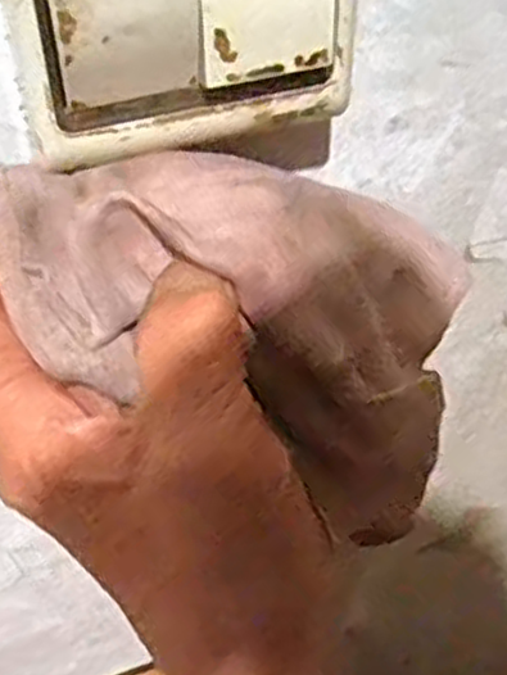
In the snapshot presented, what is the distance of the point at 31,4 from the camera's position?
0.198 metres

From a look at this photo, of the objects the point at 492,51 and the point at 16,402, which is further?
the point at 492,51

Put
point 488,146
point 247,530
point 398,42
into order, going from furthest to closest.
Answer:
point 488,146
point 398,42
point 247,530

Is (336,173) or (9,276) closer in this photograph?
(9,276)

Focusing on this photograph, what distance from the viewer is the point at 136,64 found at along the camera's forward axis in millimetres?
215

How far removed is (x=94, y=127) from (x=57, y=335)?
0.174ft

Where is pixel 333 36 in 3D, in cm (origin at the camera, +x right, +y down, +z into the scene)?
(2.0, -7.5, 22.4)

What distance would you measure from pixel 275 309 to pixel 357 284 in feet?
0.094

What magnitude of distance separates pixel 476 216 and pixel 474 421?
5.18 inches

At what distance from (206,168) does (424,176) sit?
106 mm

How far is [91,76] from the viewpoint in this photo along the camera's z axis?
0.213 metres

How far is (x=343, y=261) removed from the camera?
232 millimetres

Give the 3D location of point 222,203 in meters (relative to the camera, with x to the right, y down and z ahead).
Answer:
(-0.008, -0.033, 0.223)

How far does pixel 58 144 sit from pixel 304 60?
0.214ft

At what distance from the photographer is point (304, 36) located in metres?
0.220

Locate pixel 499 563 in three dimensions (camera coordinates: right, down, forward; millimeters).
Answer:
(141, 129, 537)

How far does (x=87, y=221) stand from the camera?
210 millimetres

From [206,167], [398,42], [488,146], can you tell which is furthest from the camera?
[488,146]

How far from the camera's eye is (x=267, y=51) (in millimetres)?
219

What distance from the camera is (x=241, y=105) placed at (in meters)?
0.236

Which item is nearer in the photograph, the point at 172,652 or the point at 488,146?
the point at 172,652

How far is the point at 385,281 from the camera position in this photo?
0.243 metres
